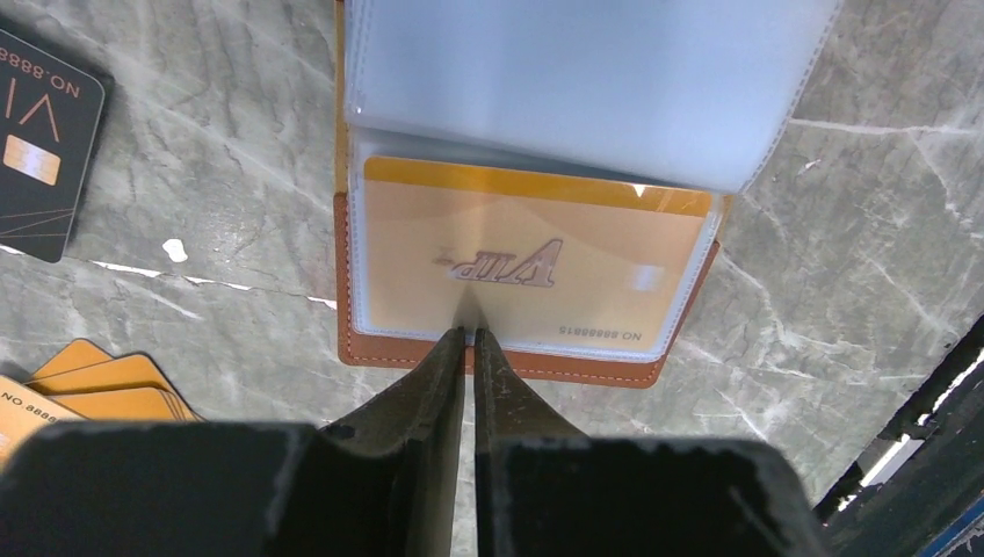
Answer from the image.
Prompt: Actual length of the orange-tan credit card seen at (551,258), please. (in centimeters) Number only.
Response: 9.4

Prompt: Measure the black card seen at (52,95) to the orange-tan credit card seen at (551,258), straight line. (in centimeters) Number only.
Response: 12.3

